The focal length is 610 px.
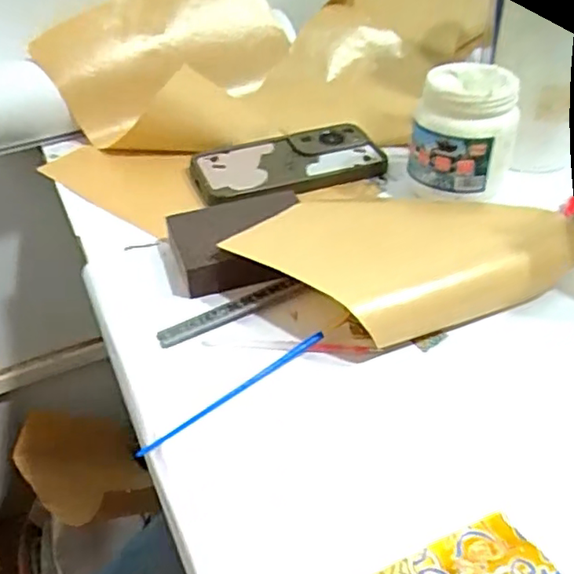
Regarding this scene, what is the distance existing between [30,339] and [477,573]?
670 millimetres

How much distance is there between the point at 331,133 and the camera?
54.8cm

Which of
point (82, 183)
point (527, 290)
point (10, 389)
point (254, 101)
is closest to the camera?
point (527, 290)

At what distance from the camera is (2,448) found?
794 mm

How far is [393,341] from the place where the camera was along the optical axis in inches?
14.04

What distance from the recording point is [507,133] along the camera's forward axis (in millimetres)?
436

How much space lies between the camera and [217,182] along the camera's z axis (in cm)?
49.7

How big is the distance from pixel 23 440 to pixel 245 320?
48.8 centimetres

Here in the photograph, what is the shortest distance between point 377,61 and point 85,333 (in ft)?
1.60

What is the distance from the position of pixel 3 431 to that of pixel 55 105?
45.0cm

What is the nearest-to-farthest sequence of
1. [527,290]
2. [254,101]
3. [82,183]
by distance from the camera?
[527,290] → [82,183] → [254,101]

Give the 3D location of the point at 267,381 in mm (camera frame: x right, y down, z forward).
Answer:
(-11, 54, 347)

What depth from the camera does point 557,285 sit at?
0.39 metres

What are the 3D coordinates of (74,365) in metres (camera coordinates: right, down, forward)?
(-0.288, 0.107, 0.823)

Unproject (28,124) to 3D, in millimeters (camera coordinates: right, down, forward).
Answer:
(-253, -159, 593)

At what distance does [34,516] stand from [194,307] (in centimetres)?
53.4

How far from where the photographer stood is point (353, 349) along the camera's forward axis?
359mm

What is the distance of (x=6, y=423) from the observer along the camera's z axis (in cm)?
80.0

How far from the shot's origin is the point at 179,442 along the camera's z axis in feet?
1.05

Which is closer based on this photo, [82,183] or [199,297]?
[199,297]

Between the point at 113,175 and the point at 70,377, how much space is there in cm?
36.9

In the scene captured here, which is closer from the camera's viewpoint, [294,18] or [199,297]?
[199,297]

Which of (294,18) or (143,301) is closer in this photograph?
(143,301)
